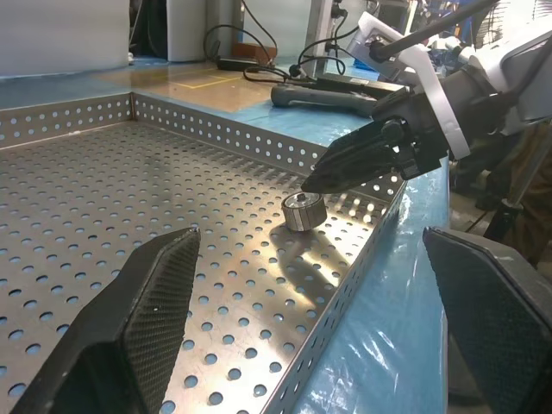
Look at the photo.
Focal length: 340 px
1. Is the point at x=222, y=258 or the point at x=302, y=336 the nearer one? Reply in plain English.
Going with the point at x=302, y=336.
2. Is the point at x=430, y=303 or the point at x=422, y=224 the nearer one? Reply in plain English.
Going with the point at x=430, y=303.
3. Is the point at x=170, y=263 or the point at x=9, y=173 the nearer one? Reply in plain English.
Going with the point at x=170, y=263.
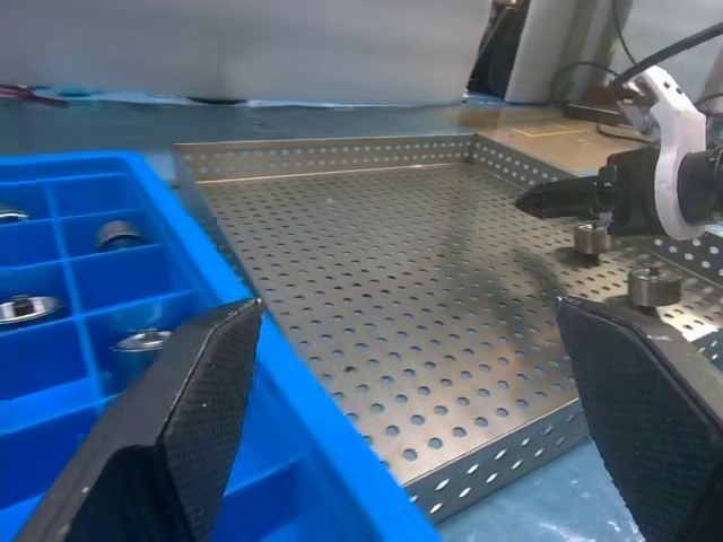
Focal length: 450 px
4. Is the point at x=184, y=498 or the point at x=323, y=181 the nearer one? Reply in plain English.
Going with the point at x=184, y=498.
5. Is the point at x=459, y=436 or the point at x=695, y=194 the nearer one? Reply in plain English.
Going with the point at x=459, y=436.
6. Is the point at x=54, y=445 or the point at x=519, y=33 the nearer one? Reply in plain English.
Going with the point at x=54, y=445.
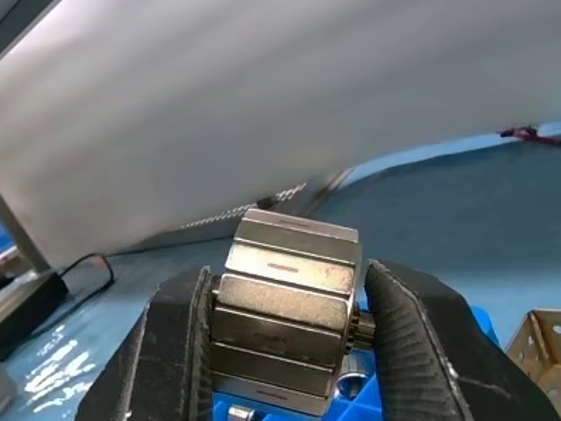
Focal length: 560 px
7. Is the point at x=151, y=99 or the point at x=452, y=311 the nearer one? Reply in plain English.
Going with the point at x=452, y=311.
8. Is the point at x=55, y=158 or the point at x=383, y=40 the nearer one? Reply in plain English.
Going with the point at x=383, y=40.
9. Is the point at x=133, y=4 or the point at x=529, y=336 the nearer one? Reply in plain English.
Going with the point at x=529, y=336.
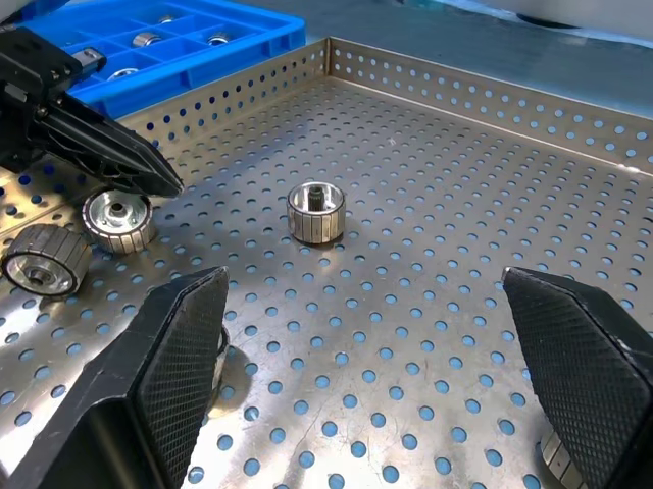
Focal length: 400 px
10. Is the point at x=618, y=367 or the point at x=44, y=195 the nearer one? Reply in plain English.
Going with the point at x=618, y=367.
11. Is the point at x=644, y=268 or the point at x=570, y=342 the nearer one? Reply in plain English.
Going with the point at x=570, y=342.
12. Is the point at x=460, y=381 or the point at x=547, y=180 the nearer one? Reply in plain English.
Going with the point at x=460, y=381.
